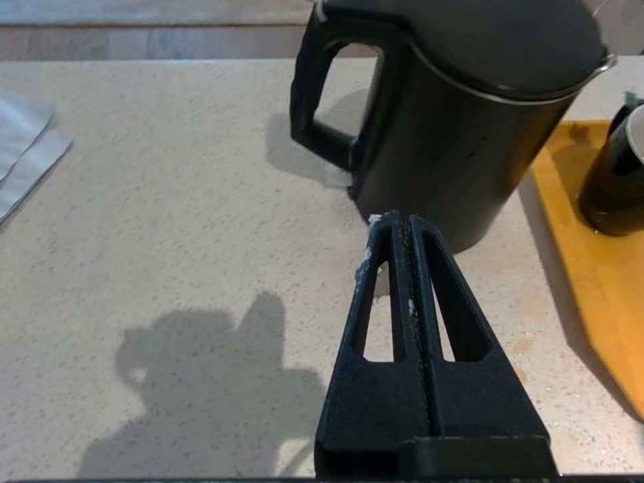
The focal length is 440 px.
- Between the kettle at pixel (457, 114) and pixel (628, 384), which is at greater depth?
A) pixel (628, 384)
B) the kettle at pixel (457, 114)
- A)
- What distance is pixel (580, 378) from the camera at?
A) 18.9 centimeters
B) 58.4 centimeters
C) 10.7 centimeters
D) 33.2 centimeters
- D)
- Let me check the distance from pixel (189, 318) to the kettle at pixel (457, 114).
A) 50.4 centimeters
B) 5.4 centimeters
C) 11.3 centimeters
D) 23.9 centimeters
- D)
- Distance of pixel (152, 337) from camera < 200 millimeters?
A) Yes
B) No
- B)
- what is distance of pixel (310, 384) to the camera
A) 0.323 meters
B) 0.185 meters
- A)
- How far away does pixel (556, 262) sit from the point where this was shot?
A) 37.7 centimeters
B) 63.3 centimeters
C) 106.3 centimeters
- A)
